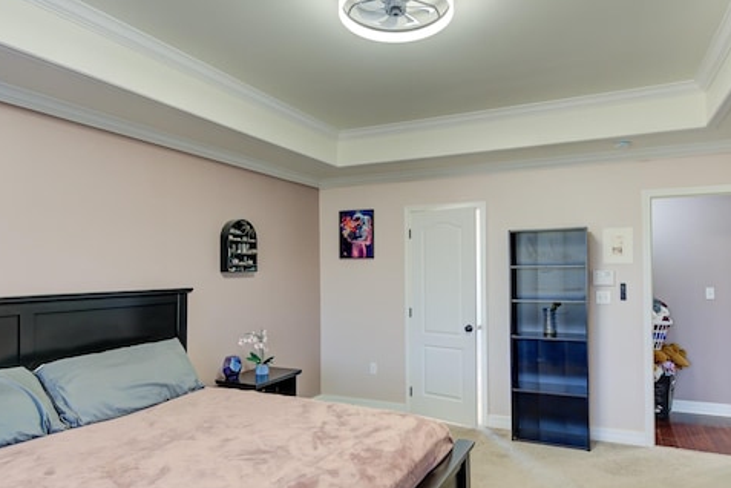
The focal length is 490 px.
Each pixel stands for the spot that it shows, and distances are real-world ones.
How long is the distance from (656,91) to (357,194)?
2.84 meters

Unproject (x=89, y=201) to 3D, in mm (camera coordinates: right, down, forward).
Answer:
(-1679, -251, 3125)

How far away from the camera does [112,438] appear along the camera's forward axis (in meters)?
2.27

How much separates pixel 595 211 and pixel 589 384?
1.47 m

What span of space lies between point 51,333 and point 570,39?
3.33 metres

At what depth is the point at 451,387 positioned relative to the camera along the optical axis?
4548 millimetres

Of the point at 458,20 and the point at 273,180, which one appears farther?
the point at 273,180

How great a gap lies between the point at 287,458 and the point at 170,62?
7.73 feet

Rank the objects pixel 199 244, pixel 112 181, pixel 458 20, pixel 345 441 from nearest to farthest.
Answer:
1. pixel 345 441
2. pixel 458 20
3. pixel 112 181
4. pixel 199 244

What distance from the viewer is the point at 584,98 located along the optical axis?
3569 millimetres

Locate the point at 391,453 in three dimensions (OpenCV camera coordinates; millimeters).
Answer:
(113, 885, 2015)

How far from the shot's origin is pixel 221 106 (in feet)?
11.1

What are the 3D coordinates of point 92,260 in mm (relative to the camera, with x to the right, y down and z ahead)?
(-1663, 105, 3112)

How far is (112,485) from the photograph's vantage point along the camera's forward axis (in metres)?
1.75

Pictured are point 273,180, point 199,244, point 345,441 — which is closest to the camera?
point 345,441

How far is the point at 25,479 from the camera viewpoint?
181cm

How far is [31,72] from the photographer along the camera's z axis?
2553 mm

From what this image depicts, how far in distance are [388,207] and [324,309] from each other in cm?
129

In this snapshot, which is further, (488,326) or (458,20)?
(488,326)

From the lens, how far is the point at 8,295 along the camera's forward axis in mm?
2703

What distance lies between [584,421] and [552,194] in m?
1.95

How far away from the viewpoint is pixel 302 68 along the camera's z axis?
3.20m

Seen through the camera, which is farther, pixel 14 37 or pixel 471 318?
pixel 471 318
